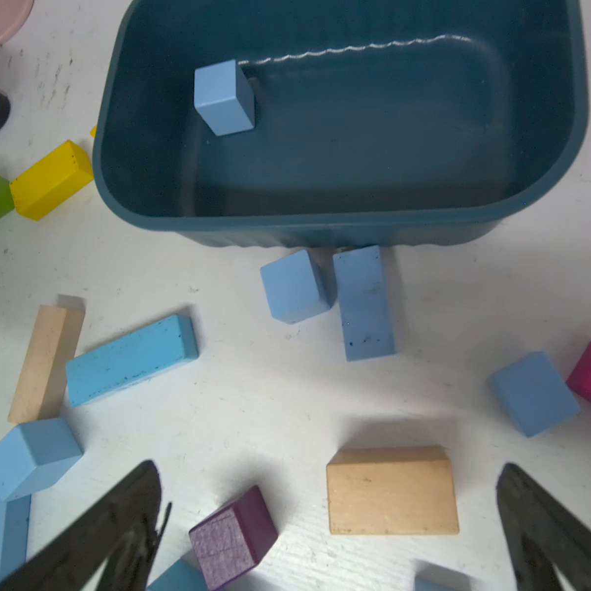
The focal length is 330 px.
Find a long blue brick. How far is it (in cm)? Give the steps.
Location: (360, 272)
Endpoints: (356, 250), (371, 357)
Size in pixels = sqrt((371 - 356)^2 + (357 - 250)^2) = 108 px
Real size ≈ 5.9 cm
Depth = focal length * real size / size in pixels = 330 * 5.9 / 108 = 18.0 cm
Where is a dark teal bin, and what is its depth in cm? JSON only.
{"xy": [422, 103], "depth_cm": 22.2}
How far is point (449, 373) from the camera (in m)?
0.189
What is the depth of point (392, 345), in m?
0.185
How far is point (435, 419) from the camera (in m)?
0.186
